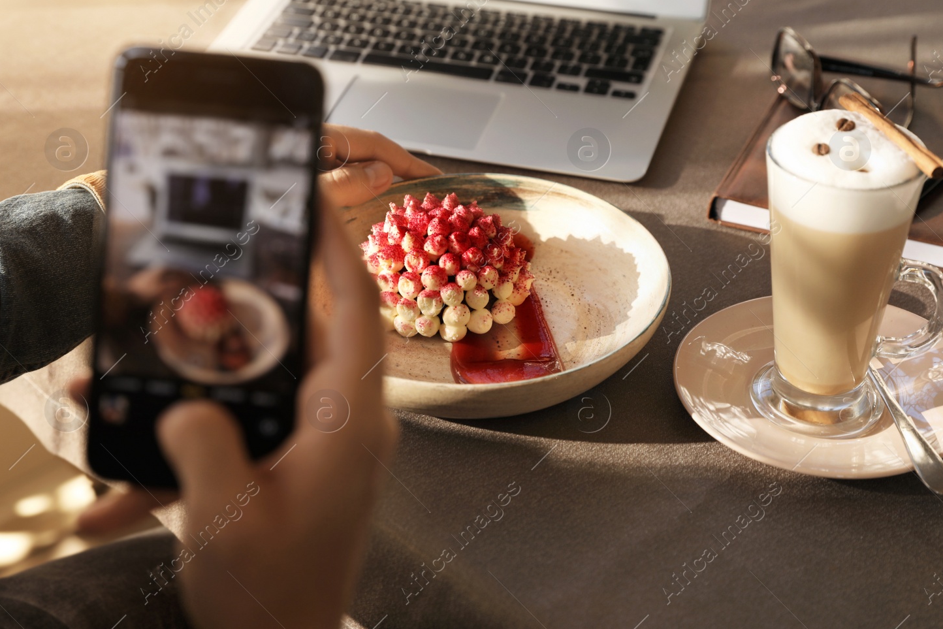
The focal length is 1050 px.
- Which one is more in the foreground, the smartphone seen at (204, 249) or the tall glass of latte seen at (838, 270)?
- the smartphone
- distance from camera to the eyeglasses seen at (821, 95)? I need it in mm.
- around 690 millimeters
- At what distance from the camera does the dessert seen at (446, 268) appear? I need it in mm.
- around 538 millimeters
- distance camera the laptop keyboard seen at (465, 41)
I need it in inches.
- around 31.0 inches
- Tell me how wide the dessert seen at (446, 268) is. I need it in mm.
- around 91 millimeters
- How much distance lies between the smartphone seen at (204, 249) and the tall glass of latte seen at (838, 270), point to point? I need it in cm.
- around 28.9 centimeters
